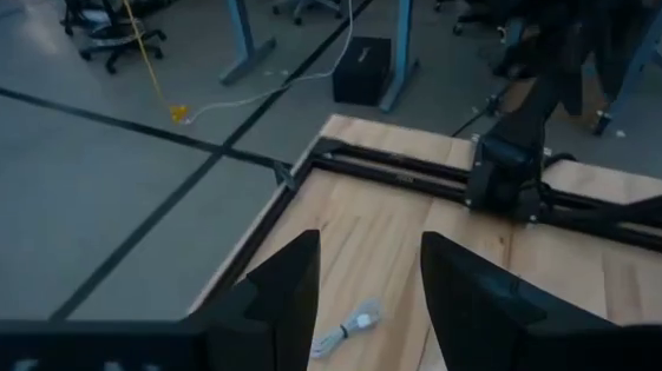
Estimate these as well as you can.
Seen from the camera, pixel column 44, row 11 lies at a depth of 4.21 metres.
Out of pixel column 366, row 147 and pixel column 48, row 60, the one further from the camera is pixel column 48, row 60.
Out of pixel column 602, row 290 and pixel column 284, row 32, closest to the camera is pixel column 602, row 290.
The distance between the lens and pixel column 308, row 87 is 2.79 metres.
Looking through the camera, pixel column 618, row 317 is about 0.52 metres away.
